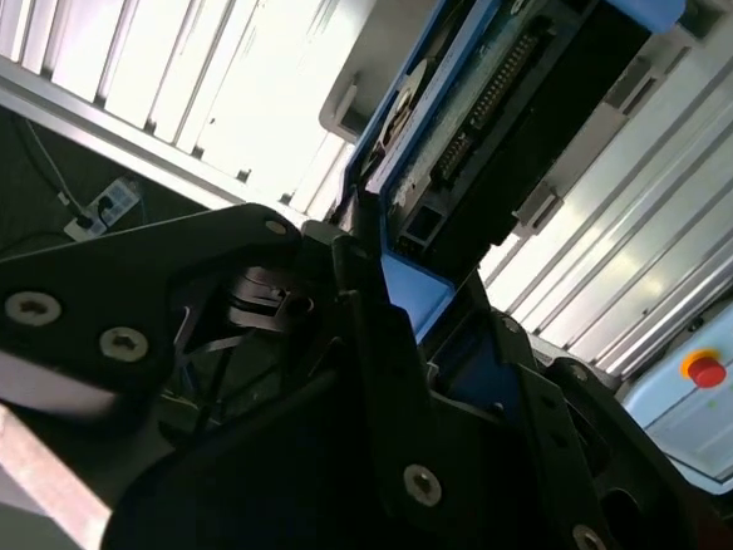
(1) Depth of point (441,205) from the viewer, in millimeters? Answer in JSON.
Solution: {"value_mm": 124}
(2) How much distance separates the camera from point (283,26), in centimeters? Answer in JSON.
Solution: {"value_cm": 35.8}
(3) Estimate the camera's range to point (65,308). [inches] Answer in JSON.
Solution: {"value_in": 2.7}
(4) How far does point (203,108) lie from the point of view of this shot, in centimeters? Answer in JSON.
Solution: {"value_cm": 38.8}
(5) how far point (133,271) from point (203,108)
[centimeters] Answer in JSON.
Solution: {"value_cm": 34.6}
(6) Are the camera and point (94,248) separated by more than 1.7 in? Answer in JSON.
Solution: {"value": true}
